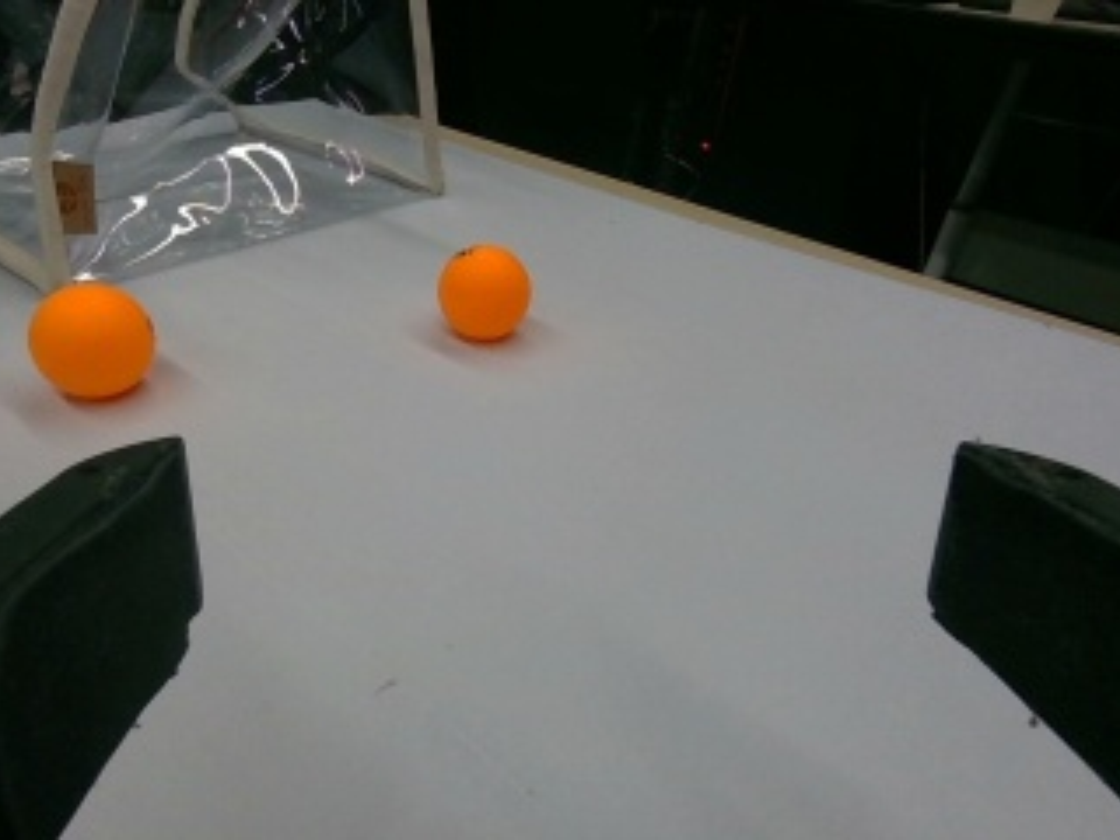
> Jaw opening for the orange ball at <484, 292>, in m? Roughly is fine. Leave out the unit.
0.04
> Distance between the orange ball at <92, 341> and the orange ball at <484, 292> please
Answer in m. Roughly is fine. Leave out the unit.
0.14
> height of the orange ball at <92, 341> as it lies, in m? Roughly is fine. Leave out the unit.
0.04
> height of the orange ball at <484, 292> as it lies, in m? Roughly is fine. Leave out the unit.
0.04
